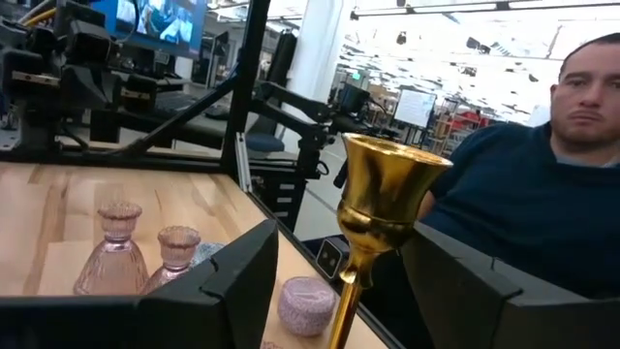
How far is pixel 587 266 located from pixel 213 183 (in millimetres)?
690

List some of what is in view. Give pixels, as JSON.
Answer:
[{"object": "thin gold stem", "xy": [346, 295]}]

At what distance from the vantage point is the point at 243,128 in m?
0.71

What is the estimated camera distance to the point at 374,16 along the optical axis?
4.40m

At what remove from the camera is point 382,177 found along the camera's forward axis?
8.8cm

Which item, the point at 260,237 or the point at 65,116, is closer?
the point at 260,237

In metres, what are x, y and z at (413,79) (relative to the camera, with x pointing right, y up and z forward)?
(1.384, 1.351, 4.300)

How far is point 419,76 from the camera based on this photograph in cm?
425.7

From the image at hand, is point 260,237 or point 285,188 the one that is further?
point 285,188

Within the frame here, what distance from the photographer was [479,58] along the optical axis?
391.3 cm

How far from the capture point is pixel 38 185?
0.46 m

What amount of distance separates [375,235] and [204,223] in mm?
446

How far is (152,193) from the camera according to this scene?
53.6cm

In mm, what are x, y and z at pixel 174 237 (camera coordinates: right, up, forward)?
(-124, -55, 282)

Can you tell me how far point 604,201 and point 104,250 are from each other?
0.73 m

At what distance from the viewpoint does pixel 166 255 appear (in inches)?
10.98

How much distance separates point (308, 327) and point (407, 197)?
0.830 feet

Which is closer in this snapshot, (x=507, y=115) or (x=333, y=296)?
(x=333, y=296)
